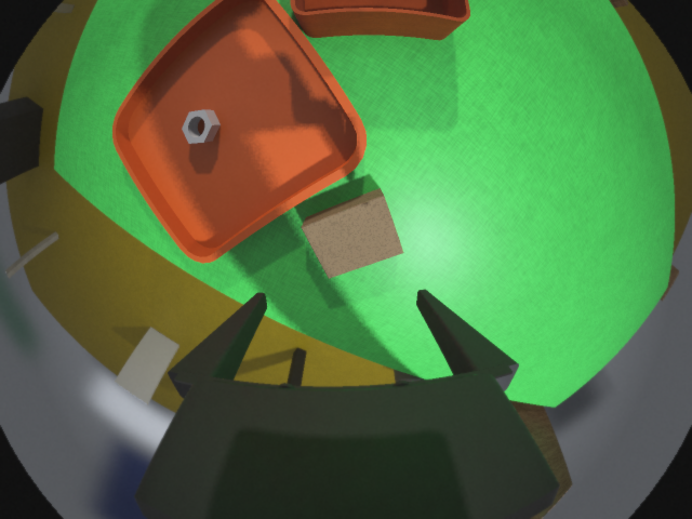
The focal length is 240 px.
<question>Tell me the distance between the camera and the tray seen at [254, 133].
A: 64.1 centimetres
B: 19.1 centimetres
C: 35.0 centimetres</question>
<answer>B</answer>
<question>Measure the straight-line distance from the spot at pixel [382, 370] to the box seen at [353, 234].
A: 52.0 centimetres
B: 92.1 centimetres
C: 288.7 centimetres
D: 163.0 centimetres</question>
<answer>D</answer>
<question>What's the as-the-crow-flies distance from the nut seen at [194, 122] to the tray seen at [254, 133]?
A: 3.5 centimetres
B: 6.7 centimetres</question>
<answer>B</answer>
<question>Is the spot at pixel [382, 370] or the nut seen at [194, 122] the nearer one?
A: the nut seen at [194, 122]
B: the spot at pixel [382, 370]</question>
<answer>A</answer>
